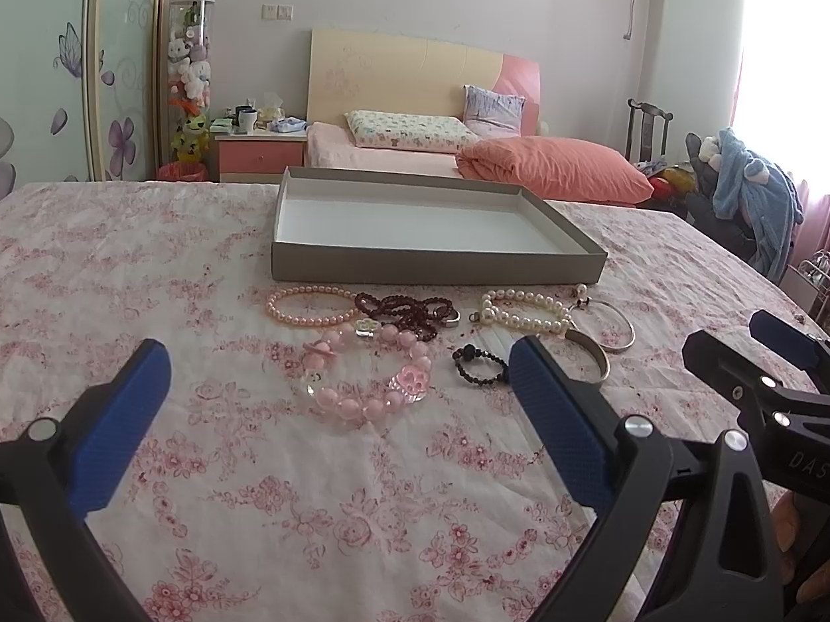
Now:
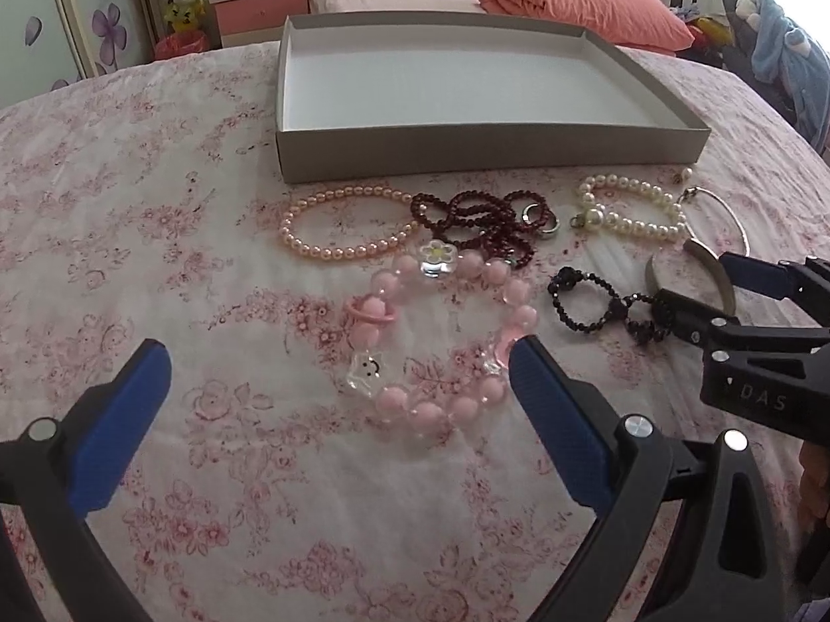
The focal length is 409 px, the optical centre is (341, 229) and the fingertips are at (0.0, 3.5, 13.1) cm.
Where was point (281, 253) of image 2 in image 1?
[266, 318]
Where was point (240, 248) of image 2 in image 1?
[239, 312]
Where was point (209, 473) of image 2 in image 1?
[200, 429]
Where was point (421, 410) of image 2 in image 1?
[345, 403]
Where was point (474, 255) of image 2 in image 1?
[392, 328]
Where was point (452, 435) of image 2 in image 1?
[365, 424]
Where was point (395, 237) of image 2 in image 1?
[342, 316]
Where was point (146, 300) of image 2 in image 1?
[169, 331]
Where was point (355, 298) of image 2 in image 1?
[311, 343]
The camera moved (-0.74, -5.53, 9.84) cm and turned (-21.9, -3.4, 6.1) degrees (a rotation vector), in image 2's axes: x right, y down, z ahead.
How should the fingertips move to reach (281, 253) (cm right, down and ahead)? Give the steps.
Match in image 1: (266, 318)
Lens distortion: small
Corrected for the turn = (266, 318) rotated by (21.9, 3.4, -6.1) degrees = (293, 166)
Parallax in y = 166 - 253 = -87 px
Pixels from centre = 166 - 229 = -63 px
Depth = (focal length * move down - pixels from centre * move ahead) / parallax = (409 * (-5.53) - (-63) * 9.84) / (-87) = (-2261.77 - (-619.92)) / (-87) = -1641.85 / (-87) = 18.9 cm
Right of the camera = (x - centre x) * depth / focal length = (281 - 341) * 18.9 / 409 = -2.8 cm
Down from the camera = (y - centre y) * depth / focal length = (253 - 229) * 18.9 / 409 = 1.1 cm
Offset = (right, down, depth) - fingertips = (-2.8, 1.1, 18.9) - (0.0, 3.5, 13.1) = (-2.8, -2.4, 5.8) cm
Between the fingers? no
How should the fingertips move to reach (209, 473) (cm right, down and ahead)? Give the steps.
Match in image 1: (200, 429)
Lens distortion: large, but it mostly cancels out here
Corrected for the turn = (200, 429) rotated by (21.9, 3.4, -6.1) degrees = (251, 268)
Parallax in y = 268 - 473 = -205 px
Pixels from centre = 268 - 229 = 39 px
Depth = (focal length * move down - pixels from centre * move ahead) / parallax = (409 * (-5.53) - 39 * 9.84) / (-205) = (-2261.77 - 383.76) / (-205) = -2645.53 / (-205) = 12.9 cm
Right of the camera: about -5.0 cm
Down from the camera: about 9.3 cm
Offset = (right, down, depth) - fingertips = (-5.0, 9.3, 12.9) - (0.0, 3.5, 13.1) = (-5.0, 5.8, -0.2) cm
Between the fingers? no
